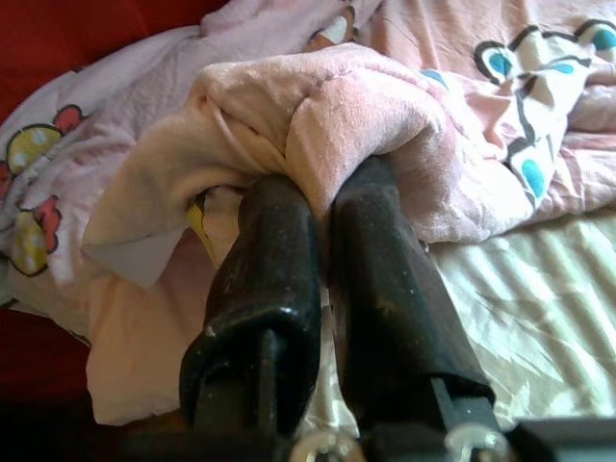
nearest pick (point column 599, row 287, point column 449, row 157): point column 449, row 157
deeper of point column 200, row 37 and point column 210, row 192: point column 200, row 37
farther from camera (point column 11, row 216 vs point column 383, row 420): point column 11, row 216
